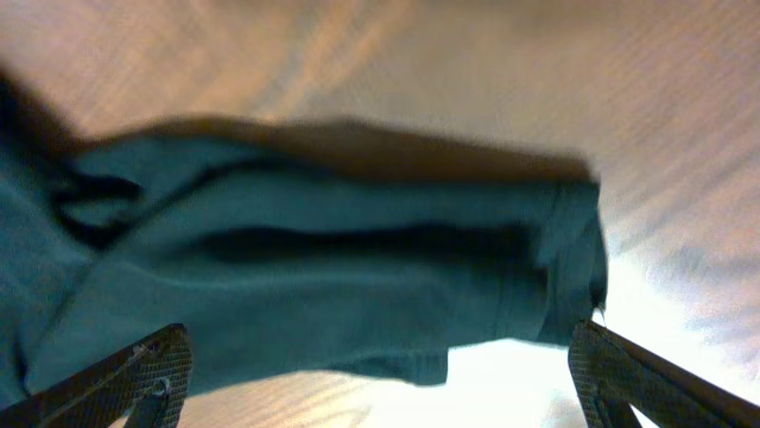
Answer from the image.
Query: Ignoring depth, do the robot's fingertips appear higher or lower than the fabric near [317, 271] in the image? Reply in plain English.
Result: The robot's fingertips are lower in the image.
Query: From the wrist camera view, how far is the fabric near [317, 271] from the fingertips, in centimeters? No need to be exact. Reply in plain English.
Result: The separation between the fingertips and the fabric near [317, 271] measures 13 cm.
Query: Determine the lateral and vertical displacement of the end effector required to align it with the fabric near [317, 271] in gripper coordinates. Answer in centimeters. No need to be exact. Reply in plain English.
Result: To line the gripper up with the fabric near [317, 271] in its own frame, it should move 3 cm left and 5 cm down.
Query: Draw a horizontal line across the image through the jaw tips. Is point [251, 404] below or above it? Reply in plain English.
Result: Point [251, 404] appears below the jaw tips in the image.
